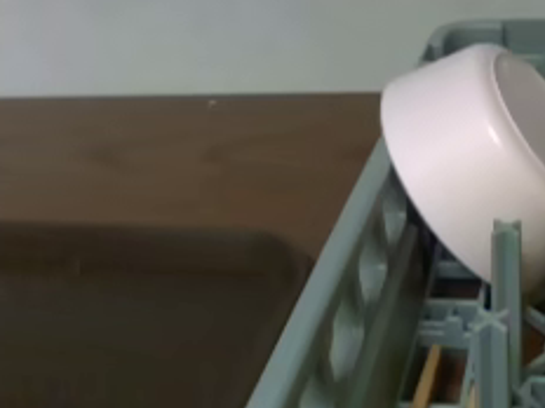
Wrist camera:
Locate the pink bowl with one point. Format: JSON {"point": [492, 158]}
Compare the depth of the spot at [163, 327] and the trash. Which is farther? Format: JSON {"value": null}
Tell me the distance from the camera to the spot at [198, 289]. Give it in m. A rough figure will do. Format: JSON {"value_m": 0.43}
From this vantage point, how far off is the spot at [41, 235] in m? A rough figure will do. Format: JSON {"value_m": 0.49}
